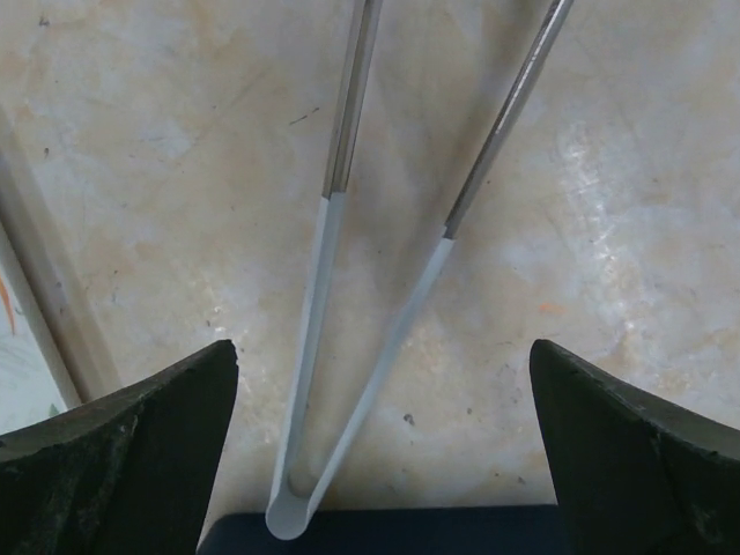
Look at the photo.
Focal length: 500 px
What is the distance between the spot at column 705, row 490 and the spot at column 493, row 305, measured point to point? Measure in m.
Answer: Just about 0.131 m.
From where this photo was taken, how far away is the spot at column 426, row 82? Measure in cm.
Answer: I'd estimate 17.5 cm.
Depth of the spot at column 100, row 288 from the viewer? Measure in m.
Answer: The camera is 0.216 m from the spot at column 100, row 288.
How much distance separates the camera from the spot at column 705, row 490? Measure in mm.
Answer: Roughly 64 mm from the viewpoint.
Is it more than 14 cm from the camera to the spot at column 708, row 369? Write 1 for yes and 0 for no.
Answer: 1
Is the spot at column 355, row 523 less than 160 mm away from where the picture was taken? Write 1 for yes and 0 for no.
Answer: 0
